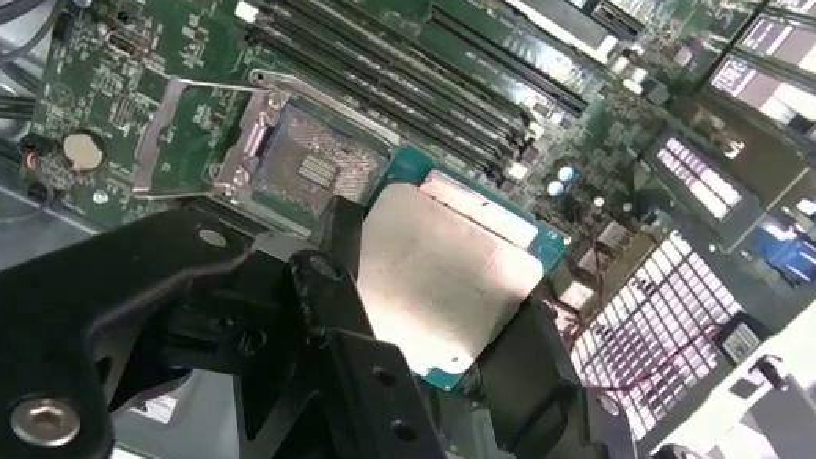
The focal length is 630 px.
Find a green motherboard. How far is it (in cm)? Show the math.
Pixel: (257, 73)
Opposite edges: (44, 83), (703, 83)
Size in the image = 703 - 44 = 659 px
Actual size: about 33.1 cm
Depth = focal length * actual size / size in the image = 630 * 33.1 / 659 = 31.6 cm
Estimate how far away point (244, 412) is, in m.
0.109
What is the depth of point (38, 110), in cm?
32.2
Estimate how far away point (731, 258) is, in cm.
25.5
